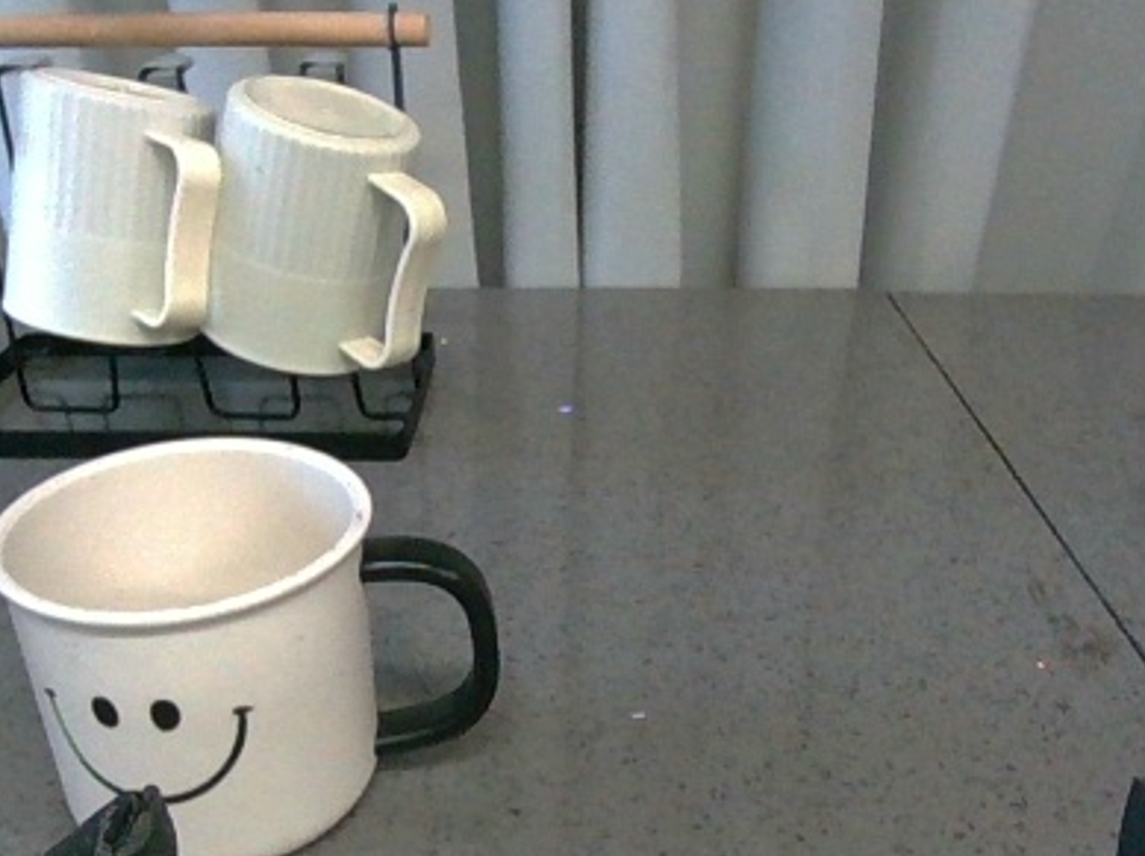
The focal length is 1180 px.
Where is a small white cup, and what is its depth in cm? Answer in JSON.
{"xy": [113, 175], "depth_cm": 45.9}
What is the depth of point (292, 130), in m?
0.43
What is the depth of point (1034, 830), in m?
0.32
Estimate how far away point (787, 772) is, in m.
0.34
